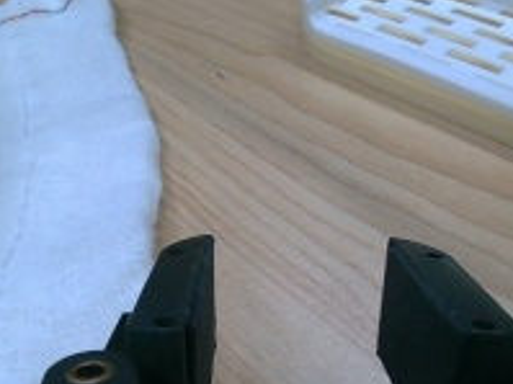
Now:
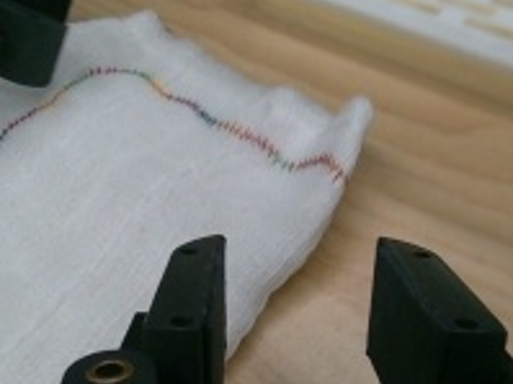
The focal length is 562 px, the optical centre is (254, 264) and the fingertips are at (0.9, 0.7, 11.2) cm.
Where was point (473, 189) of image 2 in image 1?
out of view
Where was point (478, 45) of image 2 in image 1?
out of view
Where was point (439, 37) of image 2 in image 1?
[501, 98]
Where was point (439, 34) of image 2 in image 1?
[501, 96]
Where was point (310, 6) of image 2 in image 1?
[365, 59]
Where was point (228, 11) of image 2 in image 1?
[281, 59]
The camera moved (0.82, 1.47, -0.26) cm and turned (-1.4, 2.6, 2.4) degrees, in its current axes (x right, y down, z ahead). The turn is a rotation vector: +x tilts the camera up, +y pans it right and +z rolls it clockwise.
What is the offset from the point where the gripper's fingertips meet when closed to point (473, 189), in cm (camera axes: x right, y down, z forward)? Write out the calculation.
Match in image 1: out of view, so can't triangulate
Depth ≈ 16.2 cm
Right of the camera = (x − centre x) × depth / focal length = (473 − 254) × 16.2 / 562 = 6.3 cm
Down from the camera = (y − centre y) × depth / focal length = (189 − 264) × 16.2 / 562 = -2.2 cm
From the fingertips = (right, down, depth) − fingertips = (6.3, -2.2, 16.2) − (0.9, 0.7, 11.2) = (5.4, -2.9, 5.0) cm
Between the fingers? no
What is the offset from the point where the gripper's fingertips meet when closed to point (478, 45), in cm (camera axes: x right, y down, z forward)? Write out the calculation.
Match in image 1: out of view, so can't triangulate
Depth ≈ 18.1 cm
Right of the camera = (x − centre x) × depth / focal length = (478 − 254) × 18.1 / 562 = 7.2 cm
Down from the camera = (y − centre y) × depth / focal length = (45 − 264) × 18.1 / 562 = -7.1 cm
From the fingertips = (right, down, depth) − fingertips = (7.2, -7.1, 18.1) − (0.9, 0.7, 11.2) = (6.3, -7.8, 6.9) cm
Between the fingers? no
